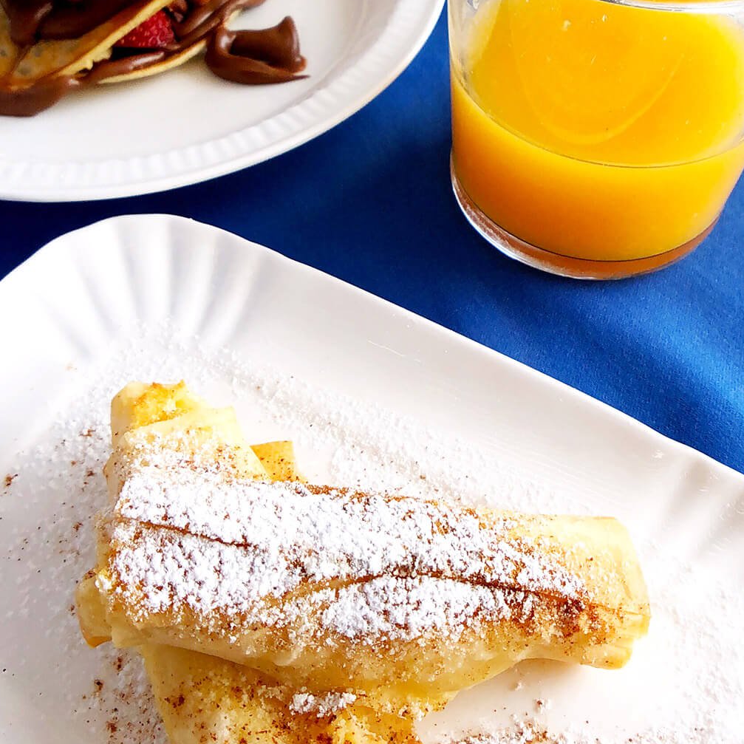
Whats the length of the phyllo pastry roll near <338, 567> 9.7 cm
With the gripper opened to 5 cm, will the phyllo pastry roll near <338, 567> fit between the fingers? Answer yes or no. yes
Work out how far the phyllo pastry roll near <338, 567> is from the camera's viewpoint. 22.4 cm
